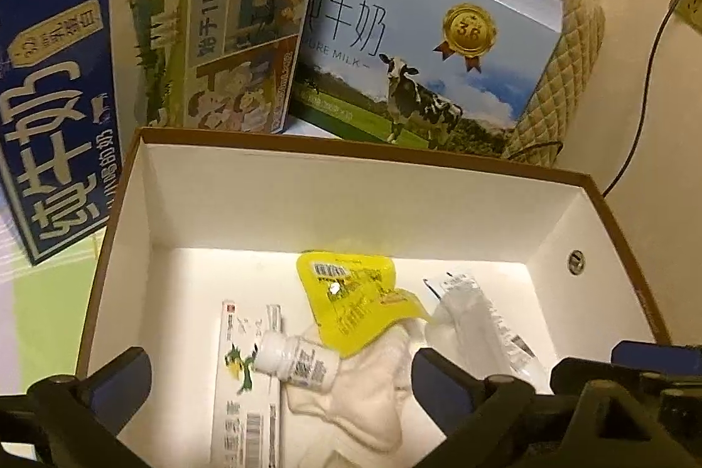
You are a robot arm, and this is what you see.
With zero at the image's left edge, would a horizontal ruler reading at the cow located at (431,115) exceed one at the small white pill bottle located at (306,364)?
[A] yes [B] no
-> A
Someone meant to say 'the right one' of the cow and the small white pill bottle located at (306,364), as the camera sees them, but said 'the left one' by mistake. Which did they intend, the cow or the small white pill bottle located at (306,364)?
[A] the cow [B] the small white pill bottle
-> A
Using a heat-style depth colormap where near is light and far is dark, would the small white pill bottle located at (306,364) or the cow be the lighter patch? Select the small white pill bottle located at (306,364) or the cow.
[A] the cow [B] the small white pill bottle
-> B
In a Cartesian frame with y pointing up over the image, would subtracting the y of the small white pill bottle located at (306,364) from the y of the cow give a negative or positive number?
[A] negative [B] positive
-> B
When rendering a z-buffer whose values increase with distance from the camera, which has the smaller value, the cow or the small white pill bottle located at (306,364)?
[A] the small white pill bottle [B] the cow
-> A
